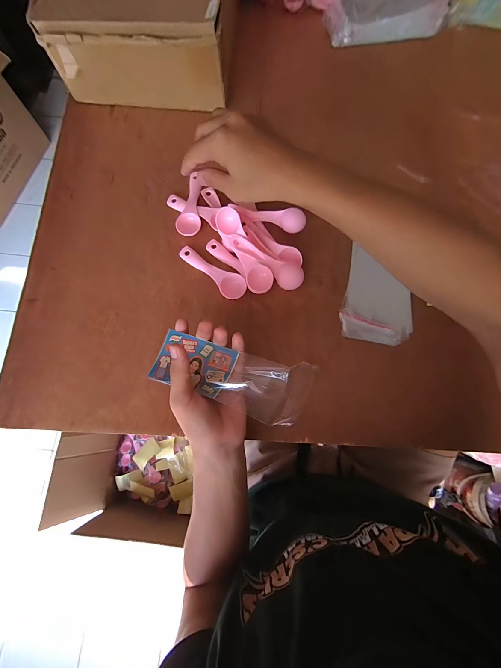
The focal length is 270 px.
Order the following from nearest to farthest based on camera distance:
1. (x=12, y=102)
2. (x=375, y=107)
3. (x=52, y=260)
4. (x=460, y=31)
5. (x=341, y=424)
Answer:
1. (x=341, y=424)
2. (x=52, y=260)
3. (x=375, y=107)
4. (x=460, y=31)
5. (x=12, y=102)

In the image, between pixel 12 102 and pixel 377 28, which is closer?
pixel 377 28

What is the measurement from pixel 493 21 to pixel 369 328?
0.673 m

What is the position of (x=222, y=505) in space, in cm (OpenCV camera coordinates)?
(-3.2, 19.4, 30.1)

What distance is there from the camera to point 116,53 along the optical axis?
39.1 centimetres

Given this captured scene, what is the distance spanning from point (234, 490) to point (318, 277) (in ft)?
0.990

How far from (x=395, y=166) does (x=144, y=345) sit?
1.610 ft

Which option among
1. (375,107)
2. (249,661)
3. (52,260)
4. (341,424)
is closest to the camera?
(249,661)

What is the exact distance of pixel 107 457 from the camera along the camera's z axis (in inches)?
36.95

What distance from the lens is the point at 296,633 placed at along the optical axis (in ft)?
0.614

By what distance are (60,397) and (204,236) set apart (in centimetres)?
30.2

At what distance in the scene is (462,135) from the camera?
43.5cm

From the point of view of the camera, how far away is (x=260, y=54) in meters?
0.508

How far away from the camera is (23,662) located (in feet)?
3.996

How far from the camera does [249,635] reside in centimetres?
21.5

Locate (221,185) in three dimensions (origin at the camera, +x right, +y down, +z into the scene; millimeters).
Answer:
(-33, -172, 308)

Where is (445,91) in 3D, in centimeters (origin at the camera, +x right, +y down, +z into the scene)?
(33.4, -41.4, 45.4)

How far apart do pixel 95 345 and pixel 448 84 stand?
2.374 feet

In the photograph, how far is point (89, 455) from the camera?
881mm

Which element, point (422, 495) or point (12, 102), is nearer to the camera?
point (422, 495)

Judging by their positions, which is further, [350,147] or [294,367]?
[350,147]

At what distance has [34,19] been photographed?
36.9cm

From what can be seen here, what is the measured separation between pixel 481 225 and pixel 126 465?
46.71 inches
